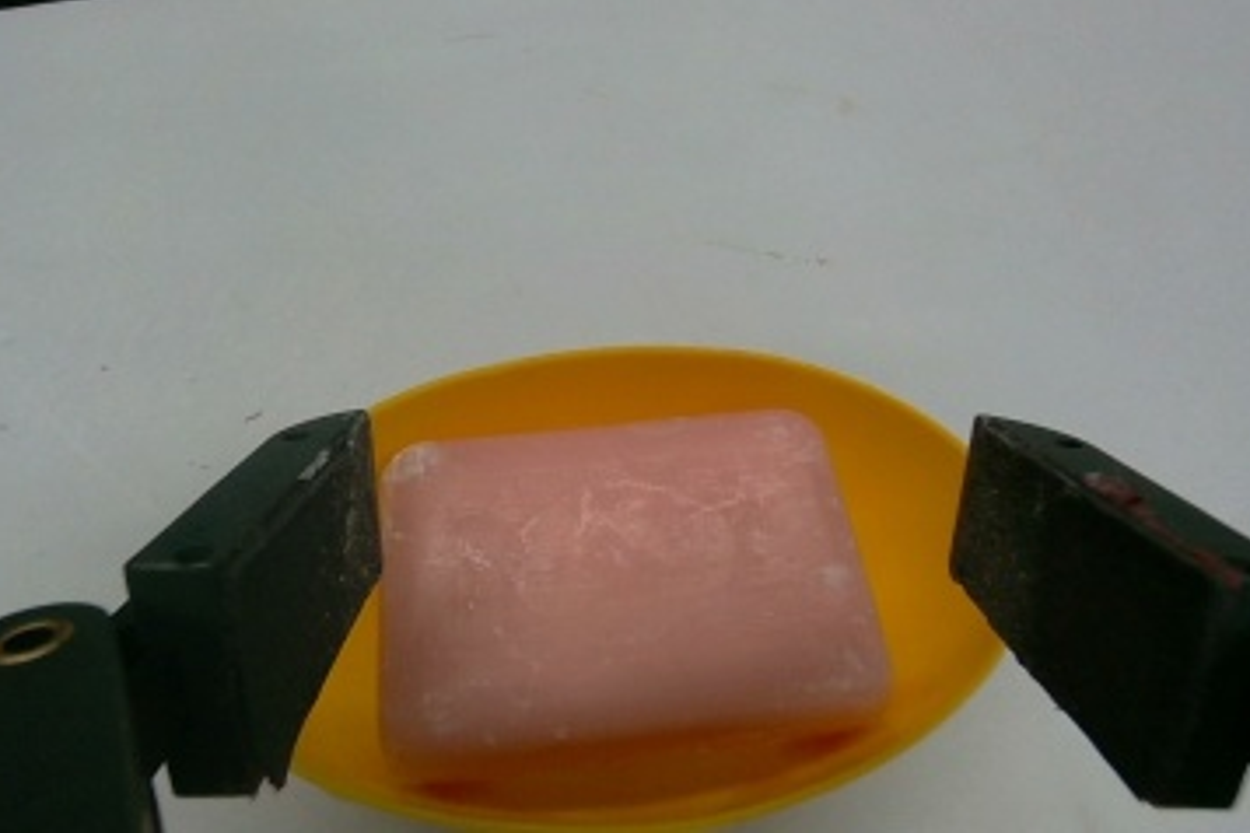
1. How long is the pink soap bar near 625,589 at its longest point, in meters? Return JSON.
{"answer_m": 0.073}
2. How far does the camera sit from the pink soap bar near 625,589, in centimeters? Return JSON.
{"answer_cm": 11.5}
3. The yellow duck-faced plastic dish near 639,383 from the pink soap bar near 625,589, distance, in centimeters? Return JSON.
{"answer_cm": 3.9}
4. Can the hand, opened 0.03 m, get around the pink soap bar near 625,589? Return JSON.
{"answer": false}
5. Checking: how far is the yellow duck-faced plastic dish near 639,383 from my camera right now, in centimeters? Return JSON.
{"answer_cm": 13.7}
